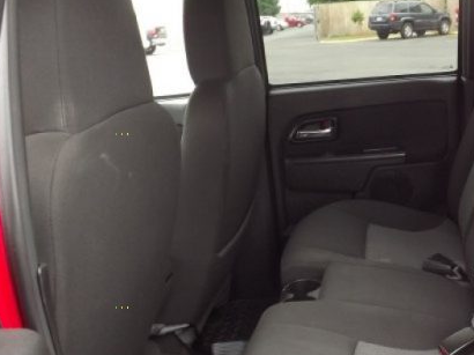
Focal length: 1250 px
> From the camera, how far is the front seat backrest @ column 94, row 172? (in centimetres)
182.1 centimetres
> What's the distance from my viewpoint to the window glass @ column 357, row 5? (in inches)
130.7 inches
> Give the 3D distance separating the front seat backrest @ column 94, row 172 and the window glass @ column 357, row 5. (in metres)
1.641 metres
